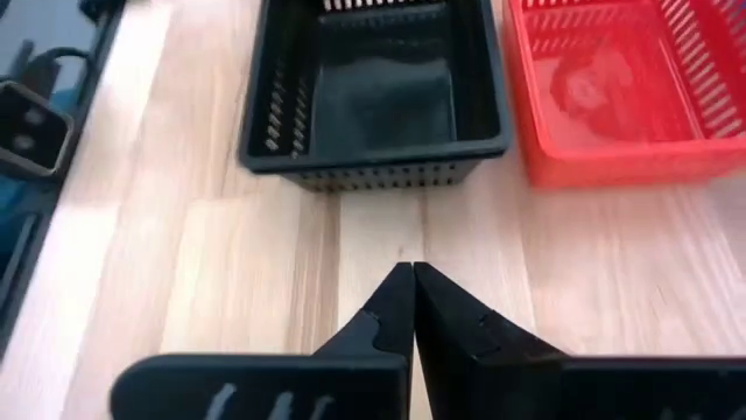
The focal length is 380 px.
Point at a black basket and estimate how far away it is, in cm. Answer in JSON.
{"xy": [377, 111], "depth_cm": 22.1}
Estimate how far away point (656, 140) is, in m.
0.191
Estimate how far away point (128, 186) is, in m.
0.235
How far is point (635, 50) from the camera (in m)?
0.212
